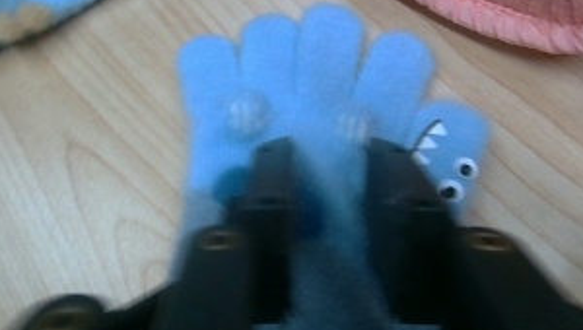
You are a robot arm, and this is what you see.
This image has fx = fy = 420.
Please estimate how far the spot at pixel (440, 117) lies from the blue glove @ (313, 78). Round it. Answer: 0.04 m
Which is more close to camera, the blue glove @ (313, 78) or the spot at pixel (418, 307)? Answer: the spot at pixel (418, 307)
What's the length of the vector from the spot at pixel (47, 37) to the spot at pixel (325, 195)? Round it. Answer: 0.12 m
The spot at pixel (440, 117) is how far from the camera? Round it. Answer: 0.11 m
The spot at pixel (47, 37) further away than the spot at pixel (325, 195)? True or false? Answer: true
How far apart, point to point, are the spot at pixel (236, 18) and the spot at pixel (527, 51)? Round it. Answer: 0.09 m
